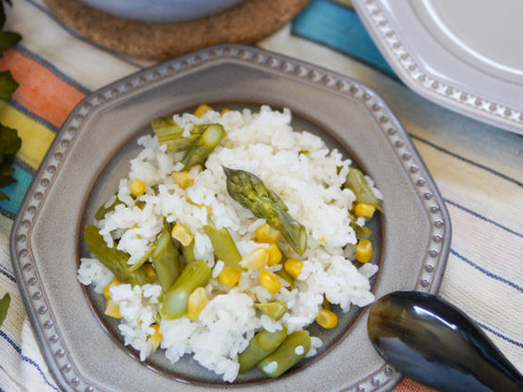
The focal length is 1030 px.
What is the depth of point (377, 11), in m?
0.526
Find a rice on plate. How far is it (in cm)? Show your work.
Pixel: (233, 240)
Edges: (81, 282), (379, 199)
Size in the image = √((379 - 81)² + (282 - 199)²) = 309 px
True size ≈ 14.4 cm
Distance from the camera = focal length · true size / size in the image = 1030 · 14.4 / 309 = 48.0 cm
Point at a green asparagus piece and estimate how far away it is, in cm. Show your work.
Pixel: (265, 206)
Edges: (224, 167), (306, 245)
Size in the image = √((306 - 224)² + (245 - 167)²) = 113 px
True size ≈ 5.2 cm
Distance from the camera = focal length · true size / size in the image = 1030 · 5.2 / 113 = 47.4 cm
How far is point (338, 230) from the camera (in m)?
0.478
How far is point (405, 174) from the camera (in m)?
0.497
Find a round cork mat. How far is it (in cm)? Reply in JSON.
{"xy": [224, 21], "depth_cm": 54.9}
